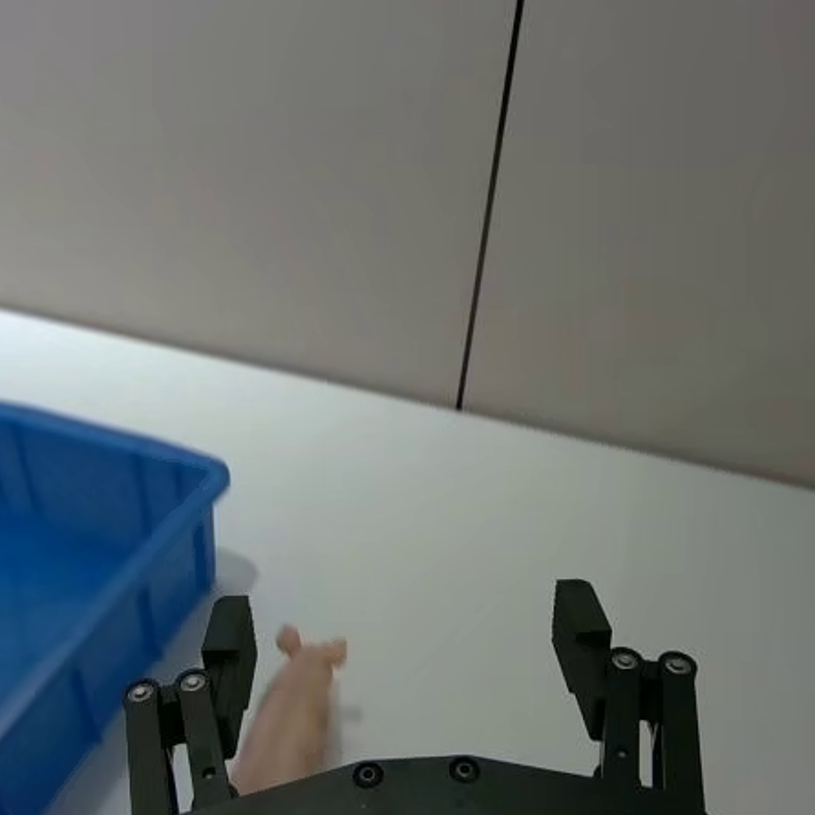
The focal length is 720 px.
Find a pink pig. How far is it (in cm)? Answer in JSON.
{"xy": [282, 751], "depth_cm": 25.4}
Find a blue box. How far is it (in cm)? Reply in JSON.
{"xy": [6, 560], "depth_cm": 38.1}
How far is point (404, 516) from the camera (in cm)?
44.5
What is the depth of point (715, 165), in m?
0.42
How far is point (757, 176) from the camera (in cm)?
41.8
